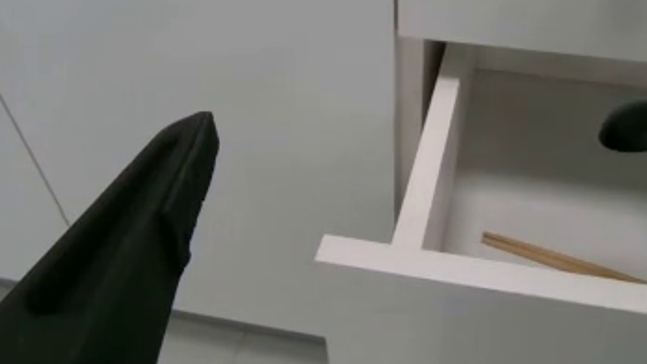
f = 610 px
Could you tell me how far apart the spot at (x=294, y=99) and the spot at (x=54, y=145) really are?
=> 10.5 in
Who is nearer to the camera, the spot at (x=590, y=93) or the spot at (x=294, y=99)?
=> The spot at (x=294, y=99)
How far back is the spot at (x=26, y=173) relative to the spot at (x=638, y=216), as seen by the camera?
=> 6.1 in
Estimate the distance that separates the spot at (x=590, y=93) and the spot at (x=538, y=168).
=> 5.3 in
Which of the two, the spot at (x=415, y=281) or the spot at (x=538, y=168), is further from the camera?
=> The spot at (x=538, y=168)
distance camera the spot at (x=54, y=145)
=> 24.7 in
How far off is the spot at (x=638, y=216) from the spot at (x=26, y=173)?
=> 23.9 in
